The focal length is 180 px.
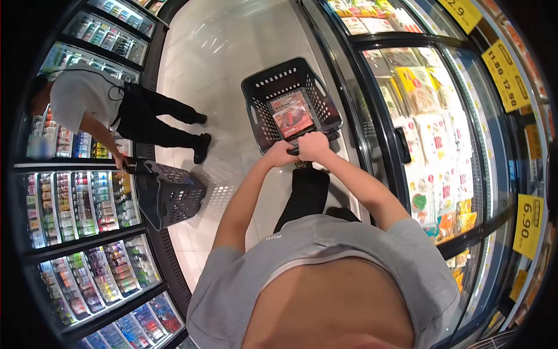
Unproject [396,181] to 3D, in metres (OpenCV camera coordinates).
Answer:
(0.327, -0.003, 0.456)

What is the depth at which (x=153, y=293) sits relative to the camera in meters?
1.066

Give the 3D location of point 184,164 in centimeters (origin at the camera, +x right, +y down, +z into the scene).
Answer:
(-96.1, -16.9, 148.7)

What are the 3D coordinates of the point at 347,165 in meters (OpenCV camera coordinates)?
(0.148, -0.041, 0.418)

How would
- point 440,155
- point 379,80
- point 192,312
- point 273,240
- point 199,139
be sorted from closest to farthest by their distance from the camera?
point 192,312, point 273,240, point 440,155, point 379,80, point 199,139

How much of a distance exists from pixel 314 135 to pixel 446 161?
2.104 ft

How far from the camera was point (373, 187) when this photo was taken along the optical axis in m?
0.358

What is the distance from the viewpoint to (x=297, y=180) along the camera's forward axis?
1.070 meters

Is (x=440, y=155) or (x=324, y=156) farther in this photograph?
(x=440, y=155)

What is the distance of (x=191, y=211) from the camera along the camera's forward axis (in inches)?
52.31

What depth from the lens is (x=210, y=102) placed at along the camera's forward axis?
1.340 meters

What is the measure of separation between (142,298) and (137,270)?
311mm

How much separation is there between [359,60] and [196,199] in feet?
4.580

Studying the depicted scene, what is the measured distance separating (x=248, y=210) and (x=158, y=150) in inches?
65.35

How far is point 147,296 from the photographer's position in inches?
38.80

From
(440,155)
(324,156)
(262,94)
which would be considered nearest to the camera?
(324,156)

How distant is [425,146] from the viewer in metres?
0.580

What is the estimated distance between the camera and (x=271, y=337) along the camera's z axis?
0.125 metres

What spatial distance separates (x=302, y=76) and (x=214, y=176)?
3.443 feet

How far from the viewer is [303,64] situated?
836mm

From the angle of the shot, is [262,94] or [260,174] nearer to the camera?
[260,174]

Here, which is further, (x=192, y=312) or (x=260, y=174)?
(x=260, y=174)

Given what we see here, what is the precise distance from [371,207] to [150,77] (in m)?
2.263
